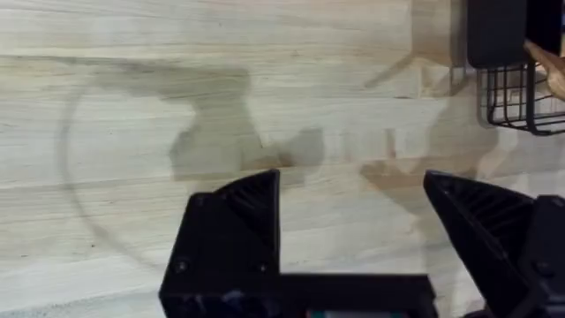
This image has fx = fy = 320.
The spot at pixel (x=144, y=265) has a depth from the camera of 39.6 centimetres.
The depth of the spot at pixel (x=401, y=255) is 51.2 centimetres.
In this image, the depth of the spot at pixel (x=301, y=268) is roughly 46.2 centimetres.
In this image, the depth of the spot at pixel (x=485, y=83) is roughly 52.6 centimetres.
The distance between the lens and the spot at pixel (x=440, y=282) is 54.3 centimetres.
